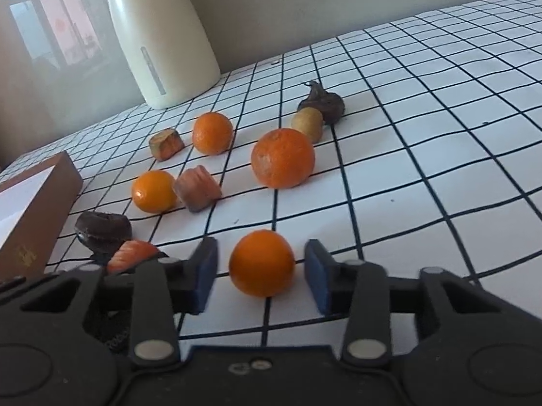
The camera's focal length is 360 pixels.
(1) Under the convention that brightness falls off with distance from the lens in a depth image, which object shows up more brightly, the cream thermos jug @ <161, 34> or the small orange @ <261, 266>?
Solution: the small orange
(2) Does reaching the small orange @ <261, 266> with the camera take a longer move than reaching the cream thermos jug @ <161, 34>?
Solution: no
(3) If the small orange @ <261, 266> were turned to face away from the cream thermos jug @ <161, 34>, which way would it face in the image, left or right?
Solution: right
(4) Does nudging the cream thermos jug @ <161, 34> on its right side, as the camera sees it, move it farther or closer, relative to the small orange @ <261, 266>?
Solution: farther
